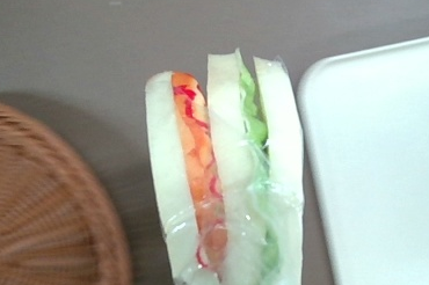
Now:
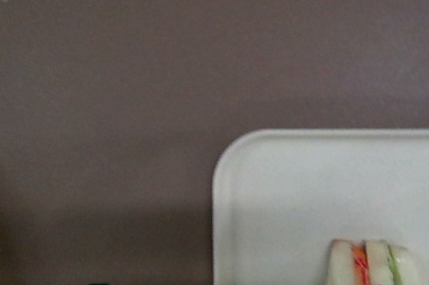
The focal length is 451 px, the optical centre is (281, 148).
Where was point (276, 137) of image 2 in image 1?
[335, 62]
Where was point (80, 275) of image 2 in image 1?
hidden
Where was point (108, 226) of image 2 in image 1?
hidden
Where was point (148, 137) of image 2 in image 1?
hidden
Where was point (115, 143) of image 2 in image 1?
hidden
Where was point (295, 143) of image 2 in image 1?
[348, 63]
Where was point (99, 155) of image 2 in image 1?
hidden
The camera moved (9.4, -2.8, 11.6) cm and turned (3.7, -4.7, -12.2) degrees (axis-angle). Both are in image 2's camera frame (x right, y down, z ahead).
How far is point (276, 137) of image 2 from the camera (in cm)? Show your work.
Same point in image 1: (335, 62)
Lens distortion: small
Corrected for the turn = (335, 62) rotated by (-3.7, 4.7, 12.2) degrees = (386, 108)
Shift in x = 386 - 276 = 110 px
Pixels from centre = 386 - 281 = 105 px
Depth = (focal length * move right - pixels from centre * move ahead) / shift = (451 * 9.4 - 105 * 11.6) / 110 = (4239.4 - 1218) / 110 = 3021.4 / 110 = 27.5 cm
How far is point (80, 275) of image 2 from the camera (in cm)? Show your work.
Same point in image 1: hidden, so can't triangulate
Depth by eye: about 28.6 cm
